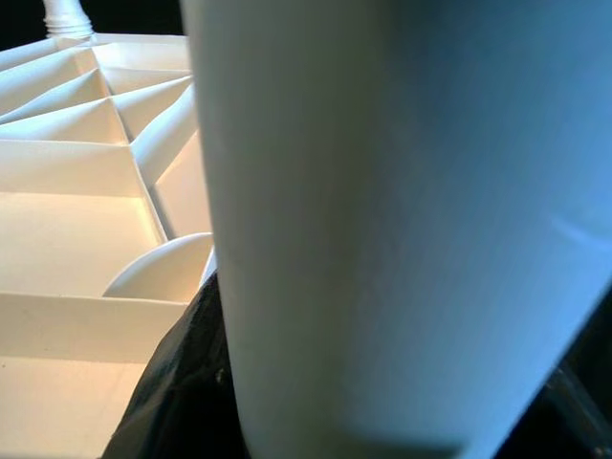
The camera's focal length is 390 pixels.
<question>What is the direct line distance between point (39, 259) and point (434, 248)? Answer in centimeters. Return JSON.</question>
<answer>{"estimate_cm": 20.0}</answer>
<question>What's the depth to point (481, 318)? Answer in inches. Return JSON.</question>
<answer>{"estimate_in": 2.1}</answer>
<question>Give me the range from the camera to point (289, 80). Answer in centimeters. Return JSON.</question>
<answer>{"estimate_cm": 4.4}</answer>
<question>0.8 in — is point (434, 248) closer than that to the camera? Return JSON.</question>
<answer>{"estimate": false}</answer>
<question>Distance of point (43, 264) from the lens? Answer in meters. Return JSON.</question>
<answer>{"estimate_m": 0.182}</answer>
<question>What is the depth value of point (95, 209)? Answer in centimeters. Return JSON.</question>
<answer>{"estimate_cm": 22.2}</answer>
